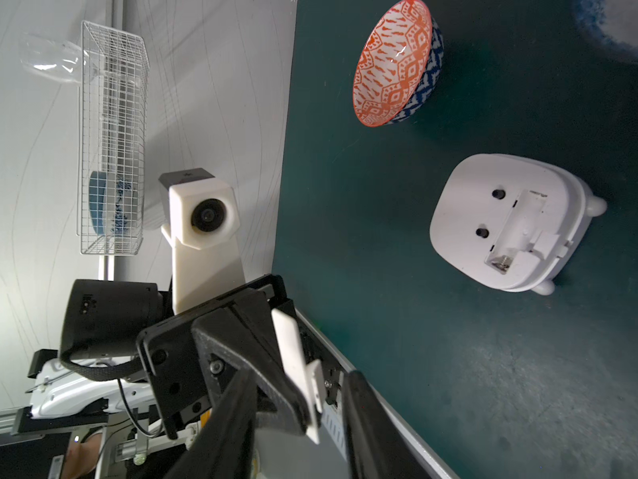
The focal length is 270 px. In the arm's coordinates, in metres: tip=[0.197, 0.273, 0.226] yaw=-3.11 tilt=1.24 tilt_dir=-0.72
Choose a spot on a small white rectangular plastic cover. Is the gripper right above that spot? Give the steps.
Small white rectangular plastic cover: at (292, 357)
Going straight down, the gripper lands at: (317, 384)
Gap right in the picture ≈ -0.010 m
Gap up in the picture ≈ 0.007 m
Picture right, in the arm's axes = (cos(yaw), sin(yaw)) = (cos(-3.11), sin(-3.11)) = (-1.000, -0.032)
Picture up, in the arm's axes = (-sin(yaw), cos(yaw)) = (0.032, -1.000)
Move = gap right × picture right + gap up × picture up = -0.010 × (-1.000, -0.032) + 0.007 × (0.032, -1.000) = (0.010, -0.007) m
New position = tip + move = (0.197, 0.273) + (0.010, -0.007) = (0.207, 0.266) m
Length of the move = √(0.010² + (-0.007)²) = 0.012 m
Lined up (within 0.02 m)? 0.012 < 0.02, so yes
